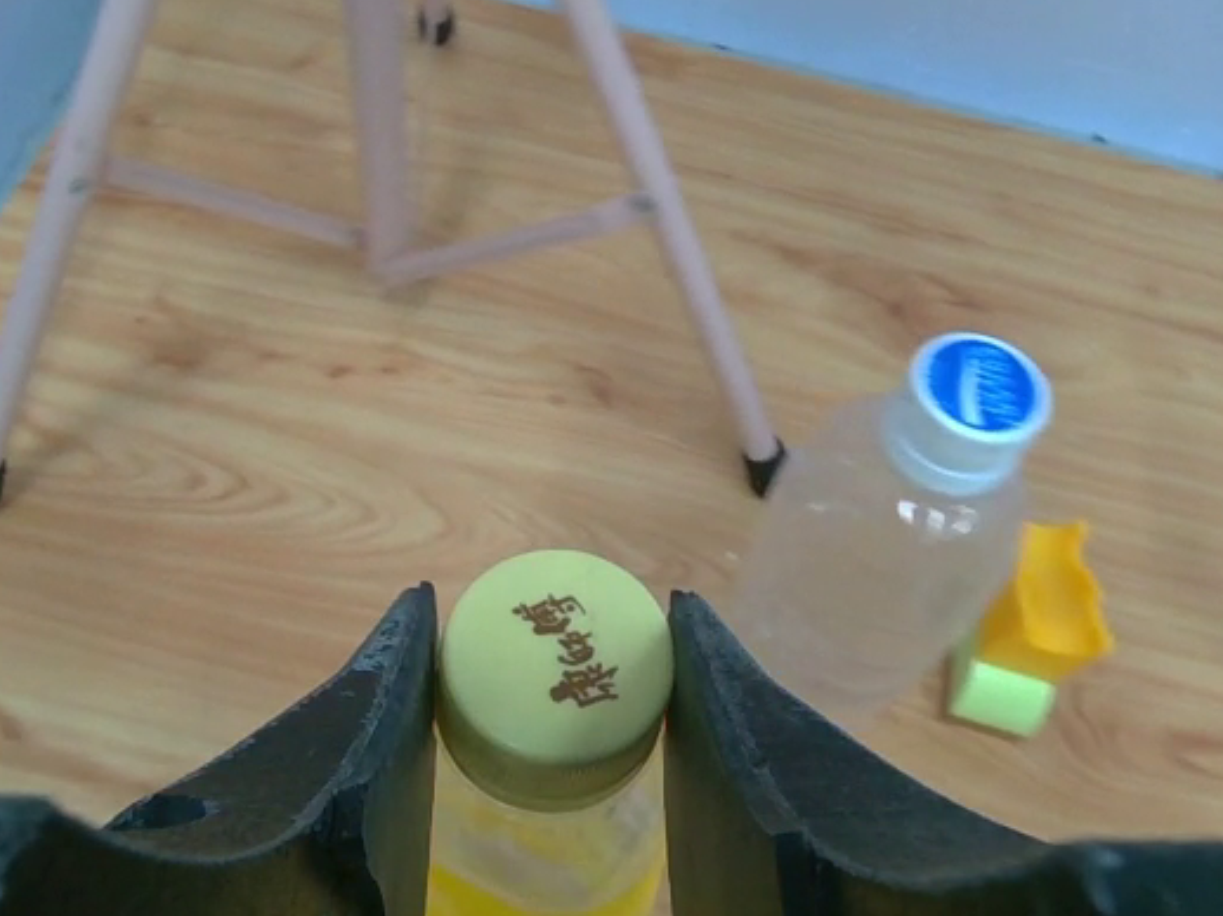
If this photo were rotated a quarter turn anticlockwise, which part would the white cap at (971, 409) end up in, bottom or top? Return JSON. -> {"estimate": "top"}
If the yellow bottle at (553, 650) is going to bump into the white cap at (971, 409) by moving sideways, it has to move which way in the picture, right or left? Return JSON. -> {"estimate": "right"}
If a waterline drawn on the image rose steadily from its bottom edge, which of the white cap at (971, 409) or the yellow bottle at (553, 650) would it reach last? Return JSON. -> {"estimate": "the white cap"}
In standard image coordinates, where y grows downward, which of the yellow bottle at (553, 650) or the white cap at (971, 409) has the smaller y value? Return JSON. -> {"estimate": "the white cap"}
